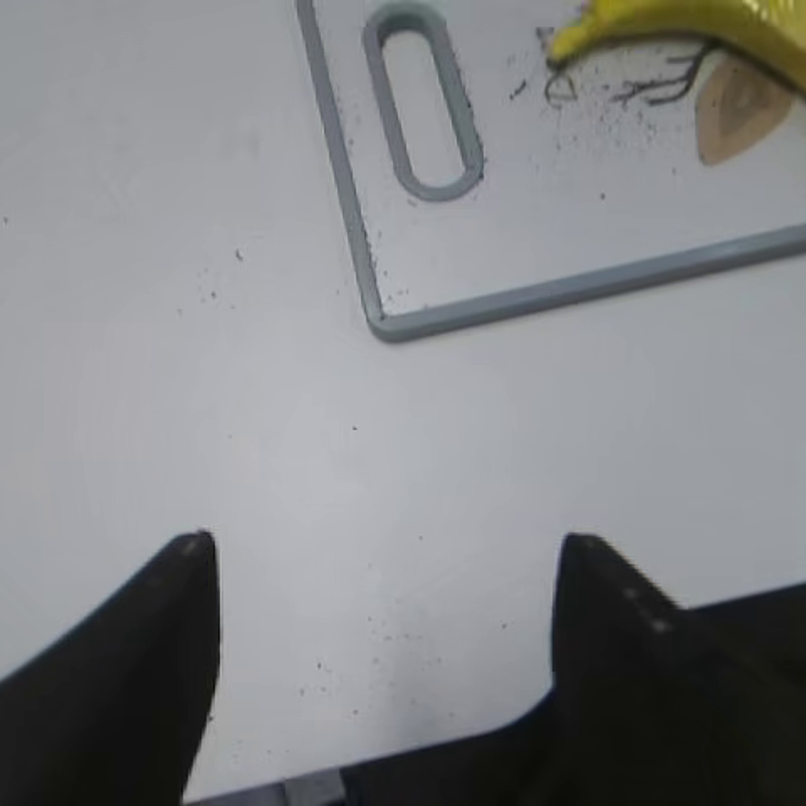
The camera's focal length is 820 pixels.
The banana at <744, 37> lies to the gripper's right.
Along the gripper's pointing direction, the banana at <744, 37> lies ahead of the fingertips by 0.298 m.
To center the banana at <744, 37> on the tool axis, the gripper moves 0.162 m to the right and 0.085 m up.
